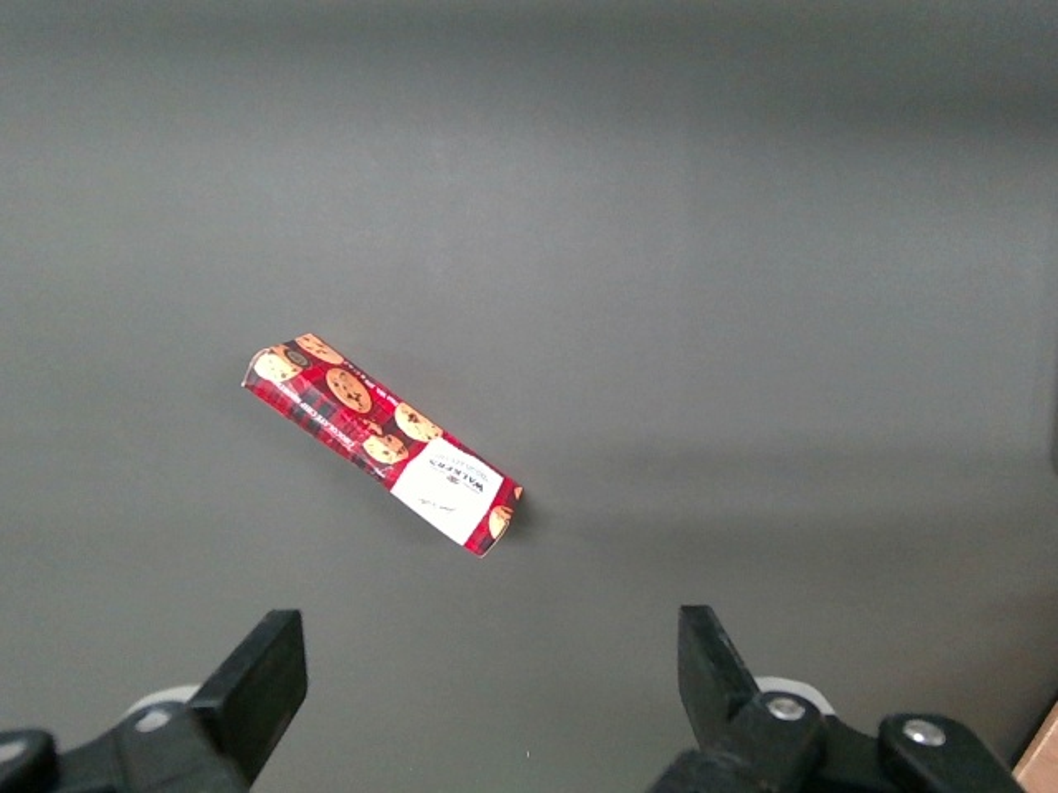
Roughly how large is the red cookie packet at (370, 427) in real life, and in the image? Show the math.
Actual size ≈ 23.1 cm
Endpoints: (265, 350), (506, 527)
Size in pixels = √((506 − 265)² + (527 − 350)²) = 299 px
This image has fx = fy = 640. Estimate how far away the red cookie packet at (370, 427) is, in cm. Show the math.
Distance from the camera = focal length × actual size / size in pixels = 640 × 23.1 / 299 = 49.4 cm
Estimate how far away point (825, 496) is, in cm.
56.7
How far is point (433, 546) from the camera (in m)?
0.576
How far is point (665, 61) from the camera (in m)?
0.504
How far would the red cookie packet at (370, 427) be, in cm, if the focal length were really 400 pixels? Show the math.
Distance from the camera = focal length × actual size / size in pixels = 400 × 23.1 / 299 = 30.9 cm
